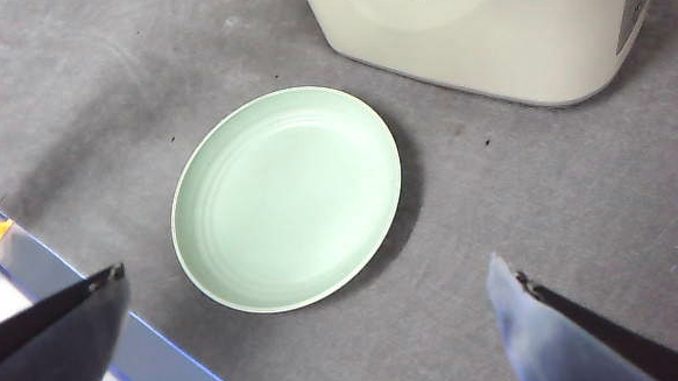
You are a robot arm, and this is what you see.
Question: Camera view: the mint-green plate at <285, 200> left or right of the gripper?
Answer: left

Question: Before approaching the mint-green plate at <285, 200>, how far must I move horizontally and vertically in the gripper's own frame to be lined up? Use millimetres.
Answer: 23 left, 106 down

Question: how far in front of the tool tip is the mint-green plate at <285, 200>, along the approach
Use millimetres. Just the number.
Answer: 287

